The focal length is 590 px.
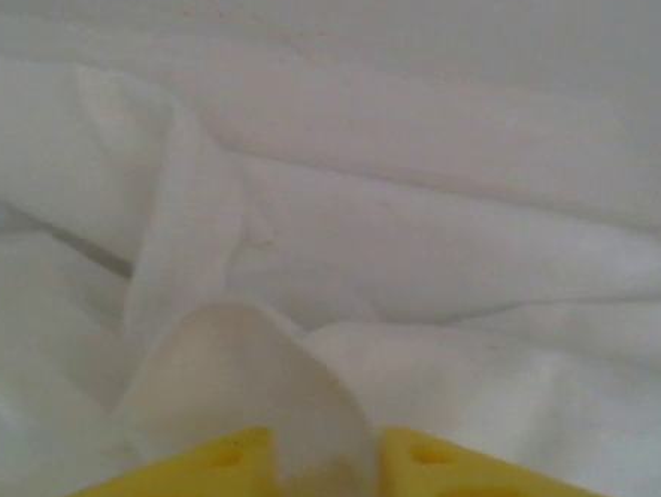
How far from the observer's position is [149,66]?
148mm

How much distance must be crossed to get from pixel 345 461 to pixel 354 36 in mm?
113

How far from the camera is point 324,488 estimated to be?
0.09 m

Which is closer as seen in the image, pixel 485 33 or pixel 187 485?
pixel 187 485

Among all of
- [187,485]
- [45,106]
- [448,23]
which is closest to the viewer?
[187,485]

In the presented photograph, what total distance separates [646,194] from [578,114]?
3.5 centimetres

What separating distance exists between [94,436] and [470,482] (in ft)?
0.21

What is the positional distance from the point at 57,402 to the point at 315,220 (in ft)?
0.27

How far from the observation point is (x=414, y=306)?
0.17 metres

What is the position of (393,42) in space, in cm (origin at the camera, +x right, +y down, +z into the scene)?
(1.7, -5.7, 16.2)

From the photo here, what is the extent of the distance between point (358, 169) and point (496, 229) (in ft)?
0.15

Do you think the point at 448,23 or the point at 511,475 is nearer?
the point at 511,475

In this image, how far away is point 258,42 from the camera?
0.505 feet

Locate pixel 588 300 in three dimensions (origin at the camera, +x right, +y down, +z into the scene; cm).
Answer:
(8.0, 1.6, 18.3)

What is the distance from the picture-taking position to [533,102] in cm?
17.2

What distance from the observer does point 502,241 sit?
174 mm

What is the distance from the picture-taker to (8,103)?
0.463 ft

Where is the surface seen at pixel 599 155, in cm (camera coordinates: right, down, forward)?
(8.1, -2.8, 17.9)

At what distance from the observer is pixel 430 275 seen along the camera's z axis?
0.17 meters

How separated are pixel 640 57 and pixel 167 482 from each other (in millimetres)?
179

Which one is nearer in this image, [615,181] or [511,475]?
[511,475]

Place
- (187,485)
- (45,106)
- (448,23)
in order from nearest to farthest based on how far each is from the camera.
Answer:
(187,485) → (45,106) → (448,23)

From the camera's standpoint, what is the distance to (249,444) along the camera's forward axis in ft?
0.28
